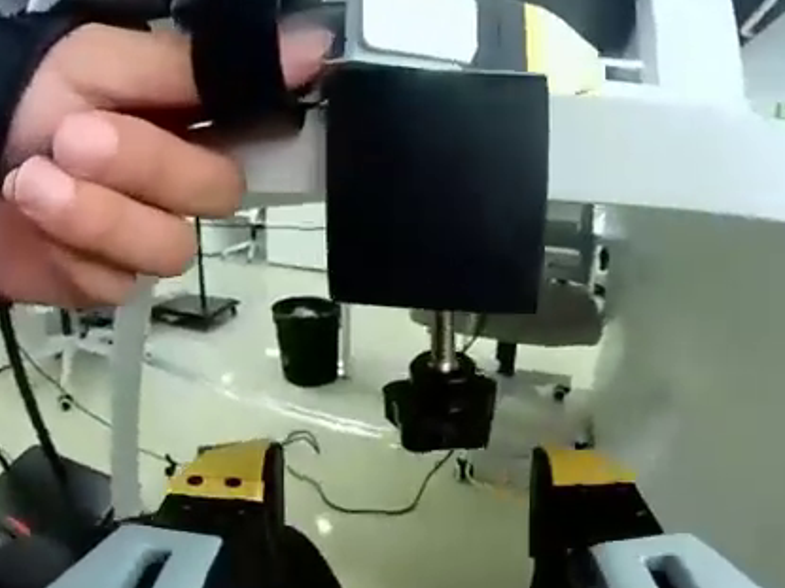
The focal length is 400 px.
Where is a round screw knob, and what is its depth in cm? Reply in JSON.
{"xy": [439, 407], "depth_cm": 10.8}
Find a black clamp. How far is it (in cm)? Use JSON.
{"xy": [436, 188], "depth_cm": 8.5}
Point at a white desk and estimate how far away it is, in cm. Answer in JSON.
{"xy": [734, 178], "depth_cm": 6.5}
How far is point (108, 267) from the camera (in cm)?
7.8
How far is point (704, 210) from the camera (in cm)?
7.0
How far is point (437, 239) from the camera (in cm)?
8.6
